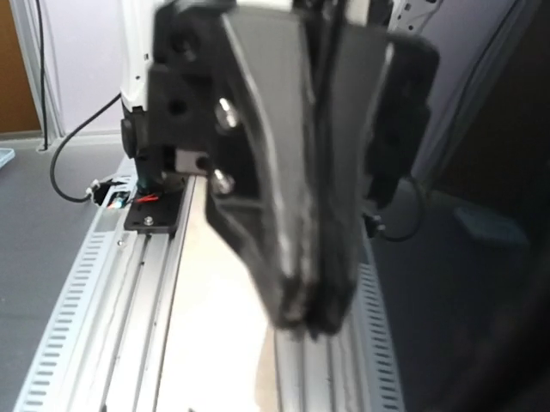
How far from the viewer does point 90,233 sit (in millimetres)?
543

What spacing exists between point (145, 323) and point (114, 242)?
14.3 centimetres

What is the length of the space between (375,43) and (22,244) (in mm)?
554

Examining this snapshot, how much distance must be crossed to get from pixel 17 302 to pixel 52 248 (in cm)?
9.5

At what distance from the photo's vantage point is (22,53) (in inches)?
26.74

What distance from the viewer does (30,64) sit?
2.263 ft

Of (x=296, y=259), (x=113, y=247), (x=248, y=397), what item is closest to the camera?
(x=296, y=259)

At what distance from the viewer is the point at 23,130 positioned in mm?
804

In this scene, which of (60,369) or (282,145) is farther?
(60,369)

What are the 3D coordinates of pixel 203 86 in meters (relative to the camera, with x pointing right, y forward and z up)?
(-0.019, 0.122, 0.034)

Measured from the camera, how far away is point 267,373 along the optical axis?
0.380m

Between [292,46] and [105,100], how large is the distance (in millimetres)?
748

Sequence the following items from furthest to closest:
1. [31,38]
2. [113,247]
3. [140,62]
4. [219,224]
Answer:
[31,38], [113,247], [140,62], [219,224]

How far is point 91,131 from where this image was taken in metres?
0.780

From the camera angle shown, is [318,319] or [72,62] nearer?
[318,319]

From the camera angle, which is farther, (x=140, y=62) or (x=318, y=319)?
(x=140, y=62)

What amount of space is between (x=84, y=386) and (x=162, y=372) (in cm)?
7.3

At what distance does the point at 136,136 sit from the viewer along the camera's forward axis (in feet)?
1.745

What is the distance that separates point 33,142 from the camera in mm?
770

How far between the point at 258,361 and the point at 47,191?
1.435 ft

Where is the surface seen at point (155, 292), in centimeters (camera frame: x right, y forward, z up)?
(-12.6, 46.4, -9.4)

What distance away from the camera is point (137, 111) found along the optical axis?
1.659 feet

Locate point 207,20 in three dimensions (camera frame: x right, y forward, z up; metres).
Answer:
(-0.017, 0.110, 0.049)
